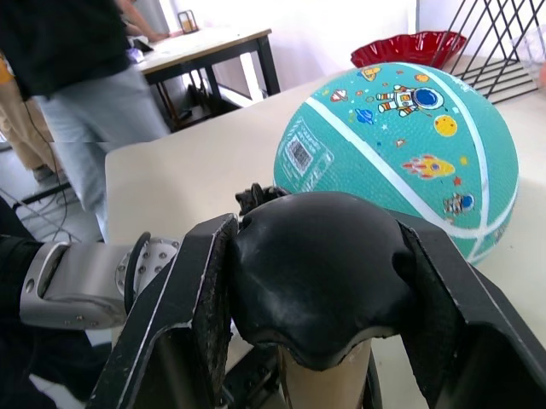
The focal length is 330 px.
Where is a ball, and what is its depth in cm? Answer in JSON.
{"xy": [398, 135], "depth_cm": 17.9}
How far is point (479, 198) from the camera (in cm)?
18.0
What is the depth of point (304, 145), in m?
0.211
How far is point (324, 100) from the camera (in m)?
0.215
